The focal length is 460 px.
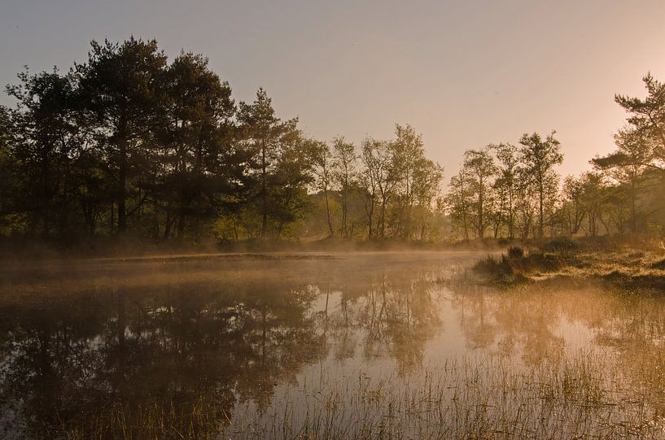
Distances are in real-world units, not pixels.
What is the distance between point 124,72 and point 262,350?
28619 millimetres

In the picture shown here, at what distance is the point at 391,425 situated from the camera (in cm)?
582

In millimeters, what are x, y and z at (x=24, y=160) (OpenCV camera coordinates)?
(-21789, -4197, 32469)

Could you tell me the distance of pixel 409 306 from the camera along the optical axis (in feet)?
49.0

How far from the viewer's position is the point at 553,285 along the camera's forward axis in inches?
677

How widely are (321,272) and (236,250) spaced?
16.2m

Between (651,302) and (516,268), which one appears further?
(516,268)

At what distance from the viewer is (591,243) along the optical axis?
96.8 feet

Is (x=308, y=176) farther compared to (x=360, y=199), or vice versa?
(x=360, y=199)

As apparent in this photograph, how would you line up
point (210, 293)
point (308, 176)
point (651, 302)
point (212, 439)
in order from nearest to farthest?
1. point (212, 439)
2. point (651, 302)
3. point (210, 293)
4. point (308, 176)

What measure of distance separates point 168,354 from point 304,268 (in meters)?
18.5

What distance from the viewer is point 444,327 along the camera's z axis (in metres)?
11.7

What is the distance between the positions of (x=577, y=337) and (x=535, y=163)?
51.5m

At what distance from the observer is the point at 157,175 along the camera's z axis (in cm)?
3509

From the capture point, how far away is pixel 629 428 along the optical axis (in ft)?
18.2

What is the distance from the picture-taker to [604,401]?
21.0 ft

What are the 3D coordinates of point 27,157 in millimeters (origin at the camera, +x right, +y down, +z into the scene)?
(-21663, -4448, 32625)

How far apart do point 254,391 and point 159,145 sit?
30.8 metres

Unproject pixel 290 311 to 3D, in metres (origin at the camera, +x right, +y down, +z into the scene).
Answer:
(-1.26, 2.79, 13.95)

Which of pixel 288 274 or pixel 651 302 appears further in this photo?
pixel 288 274

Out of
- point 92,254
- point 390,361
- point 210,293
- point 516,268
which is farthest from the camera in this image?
point 92,254

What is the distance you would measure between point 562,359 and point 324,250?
4073 cm

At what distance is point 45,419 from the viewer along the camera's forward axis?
240 inches
